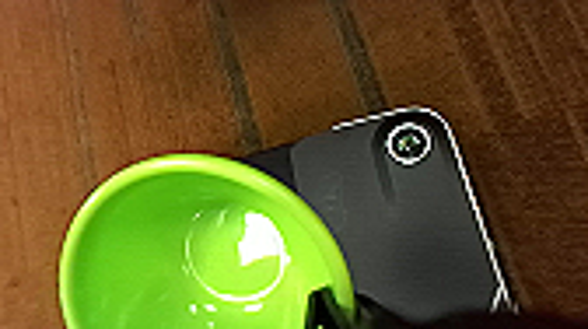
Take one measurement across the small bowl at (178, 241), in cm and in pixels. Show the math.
Real size ≈ 13.3 cm
Edge pixels: (64, 241), (330, 241)
Size in pixels = 330 − 64 = 266 px
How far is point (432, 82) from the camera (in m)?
0.695
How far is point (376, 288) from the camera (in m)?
0.429
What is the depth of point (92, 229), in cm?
16.2
